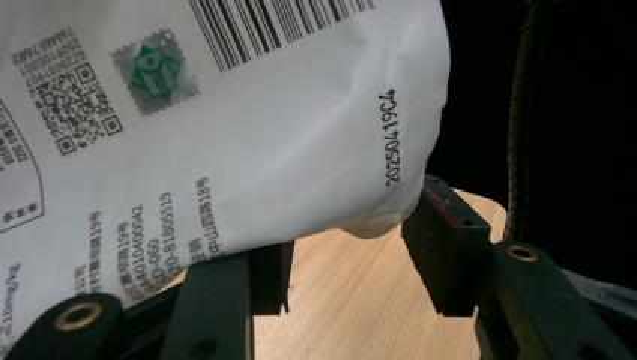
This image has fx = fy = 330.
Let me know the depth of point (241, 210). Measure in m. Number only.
0.066
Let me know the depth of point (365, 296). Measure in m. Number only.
0.246
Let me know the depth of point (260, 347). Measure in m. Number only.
0.206
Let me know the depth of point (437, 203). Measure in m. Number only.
0.082
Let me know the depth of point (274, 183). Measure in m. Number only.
0.065
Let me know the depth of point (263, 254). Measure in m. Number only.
0.073
